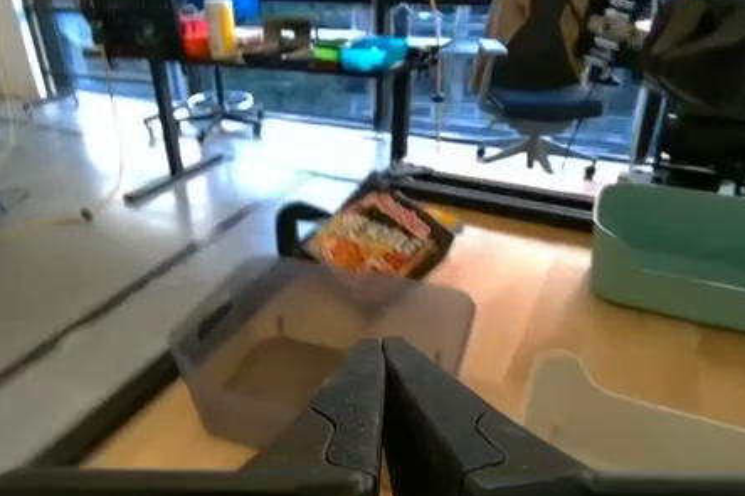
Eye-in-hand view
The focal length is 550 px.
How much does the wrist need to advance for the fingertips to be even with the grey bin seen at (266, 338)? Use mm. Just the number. 351
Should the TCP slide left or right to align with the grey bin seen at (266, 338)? left
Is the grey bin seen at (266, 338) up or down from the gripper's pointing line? down
